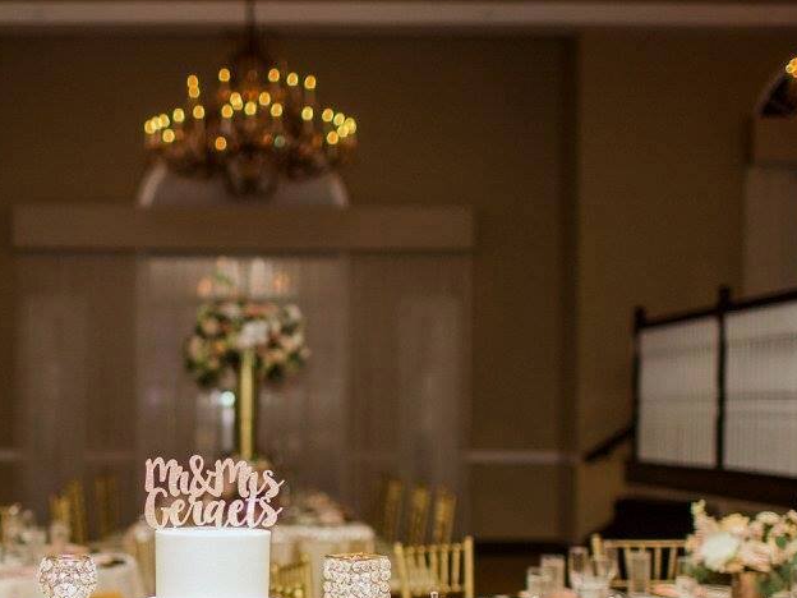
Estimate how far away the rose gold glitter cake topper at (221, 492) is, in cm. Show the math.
Edges: (143, 487), (282, 488)
Physical size ≈ 29.0 cm
Size in the image = sqrt((282 - 143)^2 + (488 - 487)^2) = 139 px
Focal length ≈ 1390 px
Distance = focal length * physical size / size in the image = 1390 * 29.0 / 139 = 290.0 cm
